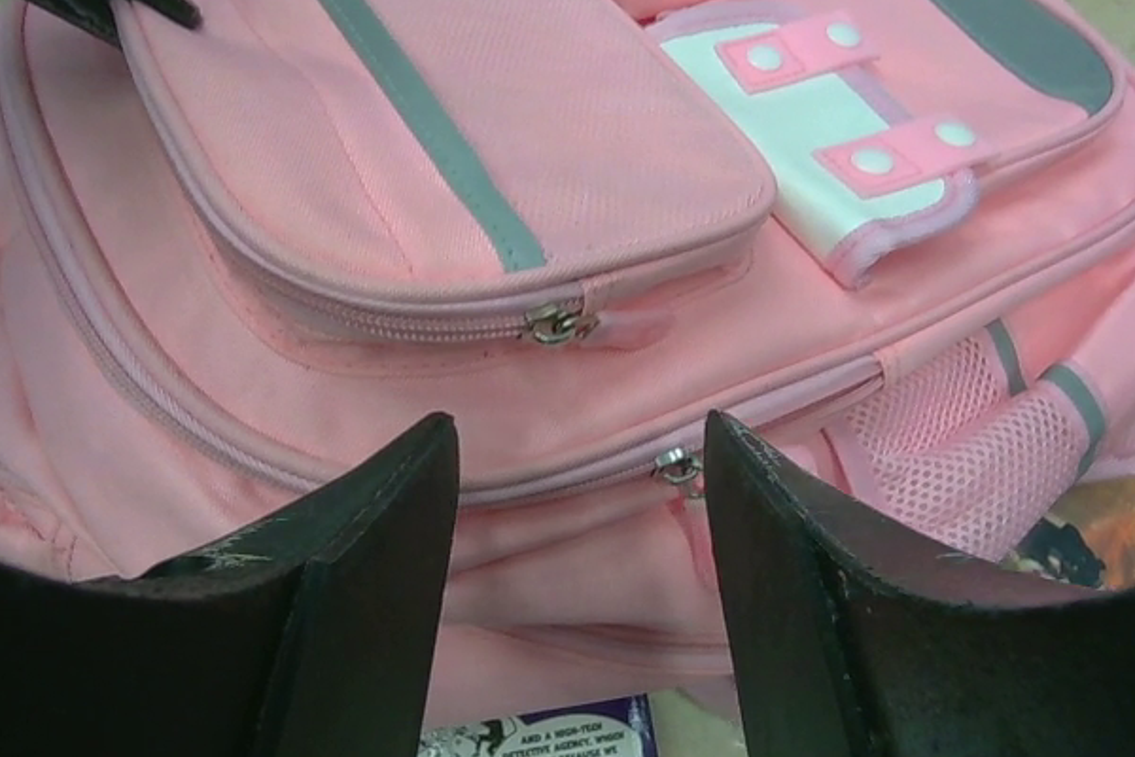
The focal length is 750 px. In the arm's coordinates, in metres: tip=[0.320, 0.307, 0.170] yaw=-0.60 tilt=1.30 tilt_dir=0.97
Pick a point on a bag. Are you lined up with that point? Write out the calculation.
Bag: pixel (577, 165)
Going straight down, the gripper lands at: (580, 458)
Gap right in the image ~ -0.001 m
Gap up in the image ~ 0.069 m
Image right, in the arm's axes = (cos(yaw), sin(yaw)) = (cos(-0.60), sin(-0.60)) = (0.825, -0.565)
Image up, in the arm's axes = (-sin(yaw), cos(yaw)) = (0.565, 0.825)
Move = gap right * image right + gap up * image up = -0.001 * (0.825, -0.565) + 0.069 * (0.565, 0.825) = (0.038, 0.057) m
New position = tip + move = (0.320, 0.307) + (0.038, 0.057) = (0.358, 0.364) m
Distance to move = sqrt(0.038**2 + 0.057**2) = 0.069 m
Lined up (within 0.02 m)? 0.069 >= 0.02, so no
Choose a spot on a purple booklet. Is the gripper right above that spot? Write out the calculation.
Purple booklet: pixel (602, 742)
Going straight down, the gripper lands at: (580, 458)
Gap right in the image ~ 0.005 m
Gap up in the image ~ -0.066 m
Image right, in the arm's axes = (cos(yaw), sin(yaw)) = (cos(-0.60), sin(-0.60)) = (0.825, -0.565)
Image up, in the arm's axes = (-sin(yaw), cos(yaw)) = (0.565, 0.825)
Move = gap right * image right + gap up * image up = 0.005 * (0.825, -0.565) + (-0.066) * (0.565, 0.825) = (-0.033, -0.057) m
New position = tip + move = (0.320, 0.307) + (-0.033, -0.057) = (0.287, 0.250) m
Distance to move = sqrt((-0.033)**2 + (-0.057)**2) = 0.066 m
Lined up (within 0.02 m)? 0.066 >= 0.02, so no
